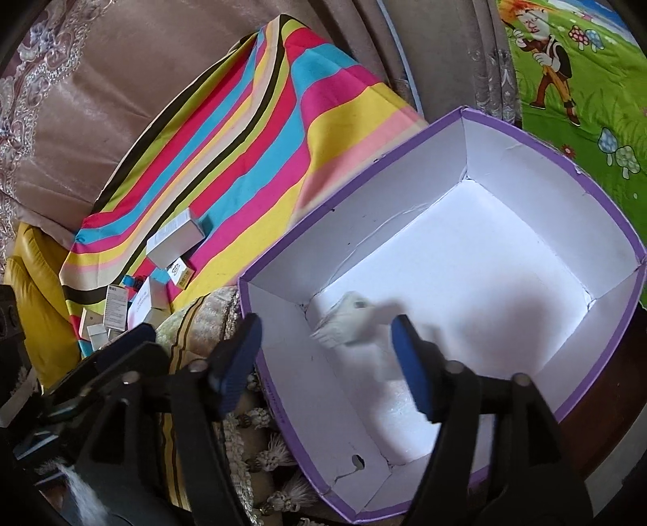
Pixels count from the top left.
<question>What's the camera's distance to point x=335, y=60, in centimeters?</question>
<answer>23.4 cm from the camera.</answer>
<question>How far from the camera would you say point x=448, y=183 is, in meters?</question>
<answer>It's about 0.277 m away.</answer>
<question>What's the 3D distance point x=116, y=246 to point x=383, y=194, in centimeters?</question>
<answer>That's roughly 75.3 cm.</answer>
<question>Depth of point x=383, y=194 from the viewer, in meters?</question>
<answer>Close to 0.243 m.</answer>
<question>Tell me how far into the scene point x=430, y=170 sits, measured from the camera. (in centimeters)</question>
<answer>About 24.6 cm.</answer>
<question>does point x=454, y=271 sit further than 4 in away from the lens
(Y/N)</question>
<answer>Y</answer>
